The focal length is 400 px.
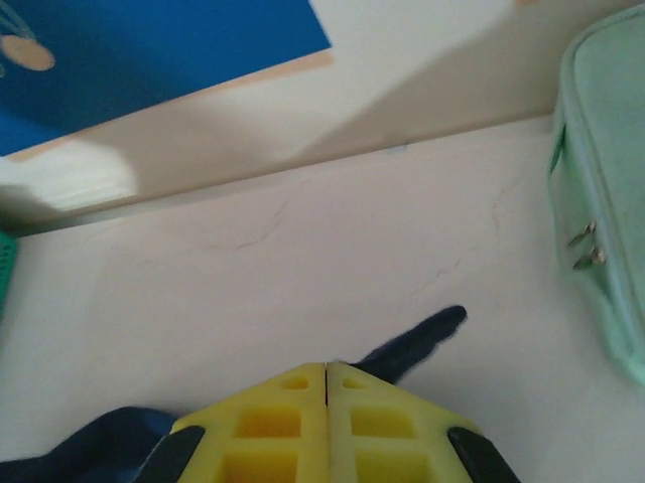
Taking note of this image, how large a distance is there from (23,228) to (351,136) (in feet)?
1.87

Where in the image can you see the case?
[605, 201]

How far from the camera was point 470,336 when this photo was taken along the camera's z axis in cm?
32.1

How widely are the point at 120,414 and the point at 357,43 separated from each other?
42.7cm

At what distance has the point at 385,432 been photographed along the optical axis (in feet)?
0.24

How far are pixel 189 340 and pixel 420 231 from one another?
268 millimetres

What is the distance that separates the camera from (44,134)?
412mm

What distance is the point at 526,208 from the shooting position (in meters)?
0.33

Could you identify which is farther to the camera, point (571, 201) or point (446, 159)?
point (446, 159)

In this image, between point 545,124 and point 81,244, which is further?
point 81,244

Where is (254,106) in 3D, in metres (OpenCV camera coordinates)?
(-0.061, -0.125, 0.366)

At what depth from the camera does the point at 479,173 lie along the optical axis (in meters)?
0.36

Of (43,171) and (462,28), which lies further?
(43,171)

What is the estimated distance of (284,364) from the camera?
0.38 metres

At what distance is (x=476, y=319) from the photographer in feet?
1.06

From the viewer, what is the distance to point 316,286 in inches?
15.29

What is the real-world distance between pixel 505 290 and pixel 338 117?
21.5 cm

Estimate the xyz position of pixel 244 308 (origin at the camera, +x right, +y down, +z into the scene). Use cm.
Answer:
(-7.9, 7.0, 41.3)
